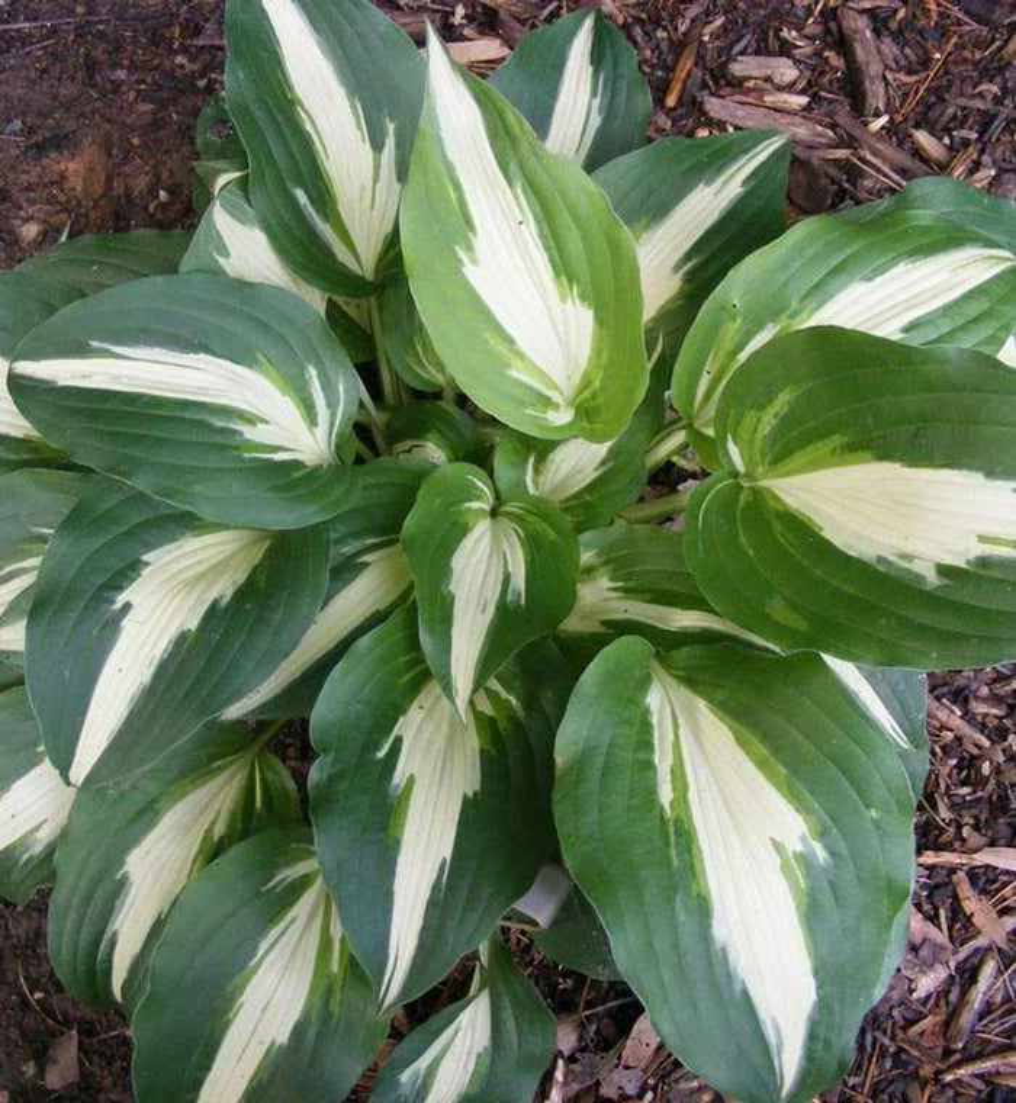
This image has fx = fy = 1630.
the young unfurled leaf located at column 518, row 267 distance to camera (cm)	51
depth of the wood chip located at column 768, row 119 (cm)	72
the surface at column 87, row 517 z distance from camera (cm)	52
sensor-to-surface at column 788, row 479 distance (cm)	49
shallower of the surface at column 21, row 48 and the surface at column 491, row 379	surface at column 491, row 379
